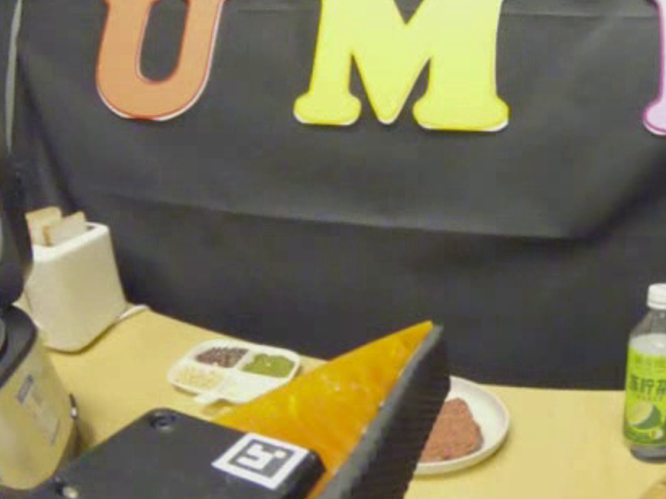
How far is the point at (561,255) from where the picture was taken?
73.4 cm

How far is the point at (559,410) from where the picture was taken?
58.1 cm

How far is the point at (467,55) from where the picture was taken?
73.1 cm

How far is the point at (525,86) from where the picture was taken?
70.0 cm

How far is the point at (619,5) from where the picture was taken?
60.1 cm

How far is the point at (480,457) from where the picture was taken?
49.0 cm

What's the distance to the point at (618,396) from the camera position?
58.1 cm

